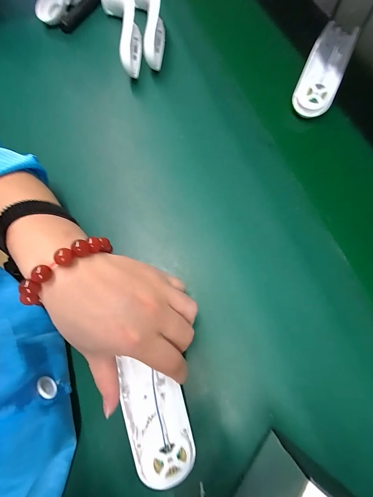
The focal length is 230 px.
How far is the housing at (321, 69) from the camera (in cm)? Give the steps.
Edges: (340, 26), (304, 118)
Actual span ≈ 15.1 cm
Apparent span = sqrt((340 - 304)^2 + (118 - 26)^2) = 99 px
Distance from the camera = focal length * actual span / apparent span = 230 * 15.1 / 99 = 35.1 cm
